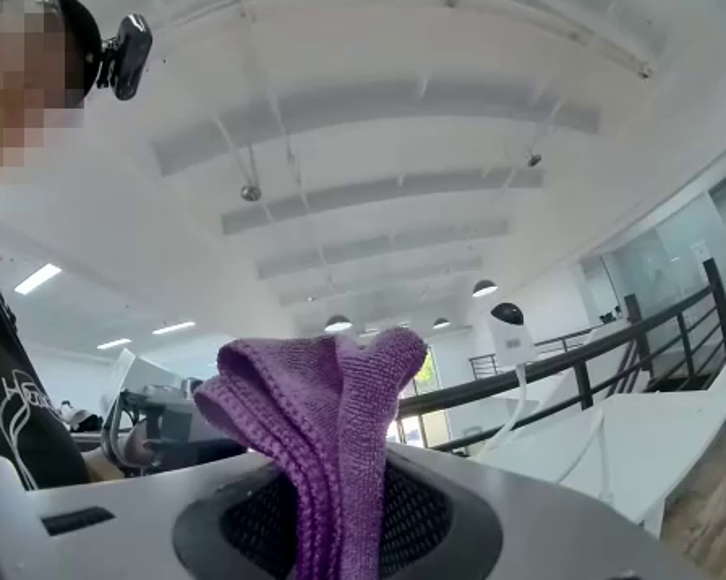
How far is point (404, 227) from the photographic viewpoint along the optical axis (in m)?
5.132

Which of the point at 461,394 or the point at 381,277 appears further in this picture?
the point at 381,277

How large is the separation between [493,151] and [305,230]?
11.170 feet

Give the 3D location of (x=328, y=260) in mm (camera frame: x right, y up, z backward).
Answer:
(-740, 651, -5218)

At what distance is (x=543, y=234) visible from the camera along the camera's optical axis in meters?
4.833

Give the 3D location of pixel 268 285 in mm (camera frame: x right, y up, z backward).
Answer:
(-2302, 133, -5709)

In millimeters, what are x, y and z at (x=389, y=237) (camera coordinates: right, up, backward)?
(586, 1155, -5359)

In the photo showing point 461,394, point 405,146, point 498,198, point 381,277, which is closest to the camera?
point 461,394

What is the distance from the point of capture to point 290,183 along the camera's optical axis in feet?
10.983

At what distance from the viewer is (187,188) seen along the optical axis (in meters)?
2.743

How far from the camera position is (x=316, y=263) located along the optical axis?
5183mm

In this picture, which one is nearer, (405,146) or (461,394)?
(461,394)

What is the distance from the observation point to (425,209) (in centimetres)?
461.6

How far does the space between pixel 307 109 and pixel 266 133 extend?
1.678 feet

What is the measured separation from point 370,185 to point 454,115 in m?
1.663

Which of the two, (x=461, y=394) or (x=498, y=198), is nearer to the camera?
(x=461, y=394)

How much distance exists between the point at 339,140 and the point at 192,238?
2531 mm

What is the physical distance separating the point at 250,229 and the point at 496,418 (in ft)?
31.643

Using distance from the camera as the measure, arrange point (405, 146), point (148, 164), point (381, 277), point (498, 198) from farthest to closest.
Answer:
point (381, 277) → point (498, 198) → point (405, 146) → point (148, 164)

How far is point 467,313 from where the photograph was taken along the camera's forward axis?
8.602 m

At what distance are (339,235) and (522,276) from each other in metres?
4.665

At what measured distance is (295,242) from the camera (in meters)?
4.661

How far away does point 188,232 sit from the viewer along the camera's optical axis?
10.259 feet
